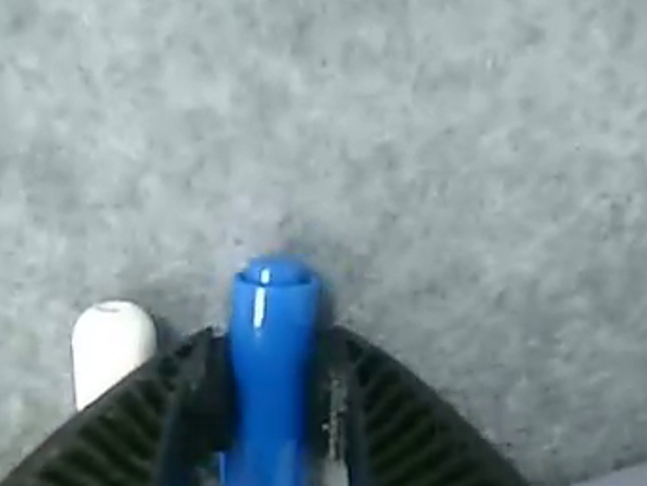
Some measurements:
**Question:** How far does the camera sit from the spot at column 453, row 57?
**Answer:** 109 millimeters

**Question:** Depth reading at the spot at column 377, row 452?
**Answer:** 102 millimeters

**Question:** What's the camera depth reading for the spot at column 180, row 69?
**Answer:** 113 millimeters

